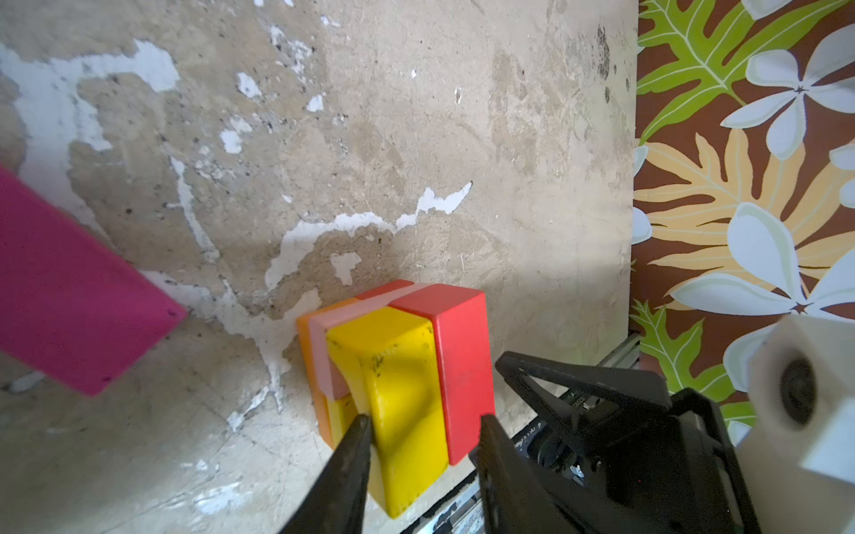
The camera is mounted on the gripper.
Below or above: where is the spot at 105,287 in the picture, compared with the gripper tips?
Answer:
above
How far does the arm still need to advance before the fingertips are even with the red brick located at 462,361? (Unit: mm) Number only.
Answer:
27
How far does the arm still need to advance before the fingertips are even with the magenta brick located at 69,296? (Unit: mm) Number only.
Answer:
6
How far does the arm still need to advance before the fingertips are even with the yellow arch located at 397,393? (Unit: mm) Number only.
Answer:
8
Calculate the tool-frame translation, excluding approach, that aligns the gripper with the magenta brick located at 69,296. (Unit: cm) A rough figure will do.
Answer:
9 left, then 5 up
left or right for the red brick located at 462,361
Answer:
right
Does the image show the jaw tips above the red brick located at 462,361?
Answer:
no
